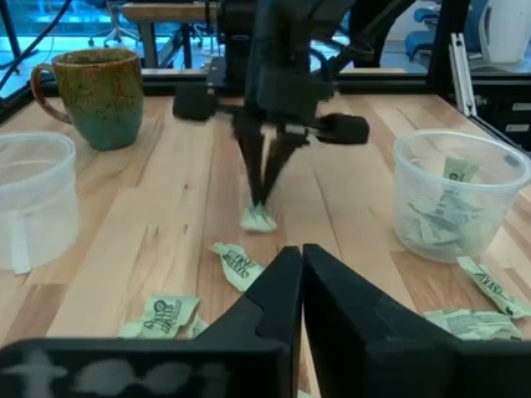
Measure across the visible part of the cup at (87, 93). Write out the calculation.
True size ≈ 13.2 cm
Opposite edges: (83, 49), (92, 147)
Size in the image = √((92 − 83)² + (147 − 49)²) = 98 px
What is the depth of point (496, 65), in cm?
358.4
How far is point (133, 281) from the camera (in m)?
0.328
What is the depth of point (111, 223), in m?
0.397
